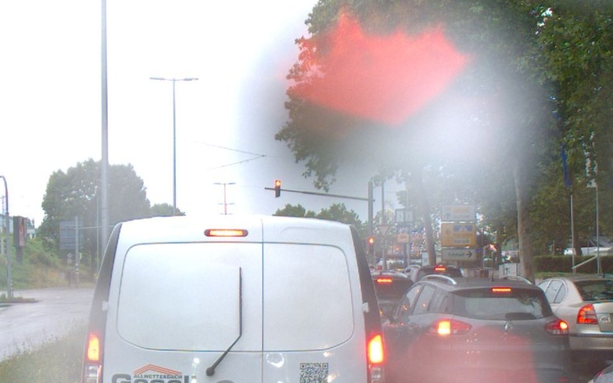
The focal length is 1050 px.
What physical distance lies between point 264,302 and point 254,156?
735 millimetres

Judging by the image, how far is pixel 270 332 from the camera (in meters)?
5.45

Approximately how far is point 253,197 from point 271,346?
0.75 meters

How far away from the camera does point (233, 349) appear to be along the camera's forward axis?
17.7 feet

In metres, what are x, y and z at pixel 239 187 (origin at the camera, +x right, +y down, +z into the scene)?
(-0.35, -0.02, 5.48)

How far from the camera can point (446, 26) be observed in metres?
17.7

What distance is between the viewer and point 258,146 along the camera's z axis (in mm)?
5474

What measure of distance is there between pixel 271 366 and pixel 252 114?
1.26m

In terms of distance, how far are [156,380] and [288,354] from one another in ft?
2.30

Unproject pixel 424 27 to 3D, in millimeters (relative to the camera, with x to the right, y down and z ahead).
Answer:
(2000, -2658, 18274)

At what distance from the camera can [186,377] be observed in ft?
17.7

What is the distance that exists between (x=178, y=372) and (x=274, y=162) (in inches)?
45.8

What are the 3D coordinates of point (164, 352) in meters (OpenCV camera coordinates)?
(-0.74, 0.80, 5.39)

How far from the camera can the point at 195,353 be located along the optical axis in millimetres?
5397

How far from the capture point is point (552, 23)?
706 inches

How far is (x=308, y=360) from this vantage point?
5456 mm

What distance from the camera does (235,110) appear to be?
5534 millimetres

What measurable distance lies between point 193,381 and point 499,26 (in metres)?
14.8
